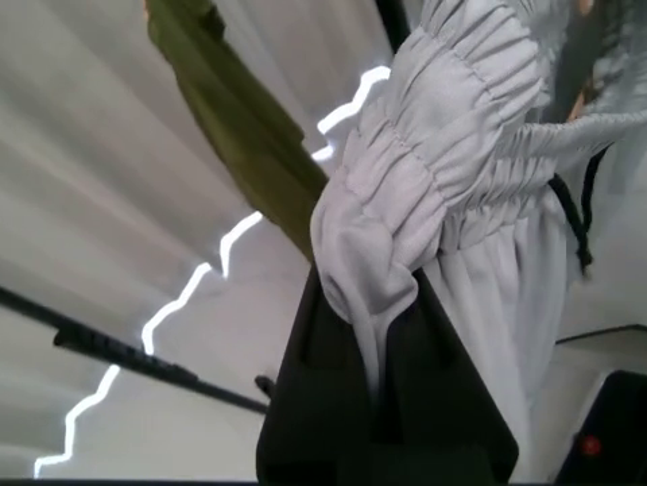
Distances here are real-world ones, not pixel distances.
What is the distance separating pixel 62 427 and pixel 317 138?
1.341 m

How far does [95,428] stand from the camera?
141.5 centimetres

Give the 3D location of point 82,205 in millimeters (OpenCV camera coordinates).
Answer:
(-661, -101, 1188)

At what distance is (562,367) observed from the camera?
768 millimetres

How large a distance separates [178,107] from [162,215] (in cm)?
33.9

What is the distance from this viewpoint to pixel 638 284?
3.259 ft

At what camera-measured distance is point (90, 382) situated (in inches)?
57.35

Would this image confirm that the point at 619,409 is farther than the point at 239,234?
No

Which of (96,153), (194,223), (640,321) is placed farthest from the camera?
(194,223)

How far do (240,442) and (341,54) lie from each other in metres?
1.350

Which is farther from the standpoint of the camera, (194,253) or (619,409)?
(194,253)

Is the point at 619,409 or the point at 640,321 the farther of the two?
the point at 640,321

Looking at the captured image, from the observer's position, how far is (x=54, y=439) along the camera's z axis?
1418 millimetres

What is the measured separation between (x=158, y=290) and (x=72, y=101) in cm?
67.8

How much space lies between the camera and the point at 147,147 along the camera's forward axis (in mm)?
1227

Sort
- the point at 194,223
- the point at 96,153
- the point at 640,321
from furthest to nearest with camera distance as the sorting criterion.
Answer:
the point at 194,223
the point at 96,153
the point at 640,321

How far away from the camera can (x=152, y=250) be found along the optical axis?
1.404 meters

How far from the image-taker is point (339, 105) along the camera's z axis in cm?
171.2

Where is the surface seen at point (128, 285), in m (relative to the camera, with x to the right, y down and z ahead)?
(-0.633, 0.139, 1.407)

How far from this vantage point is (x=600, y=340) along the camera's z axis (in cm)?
76.0

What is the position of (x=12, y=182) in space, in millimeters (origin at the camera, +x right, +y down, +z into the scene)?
(-755, -146, 1043)

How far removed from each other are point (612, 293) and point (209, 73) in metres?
0.991

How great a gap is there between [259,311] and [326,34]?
0.980 m
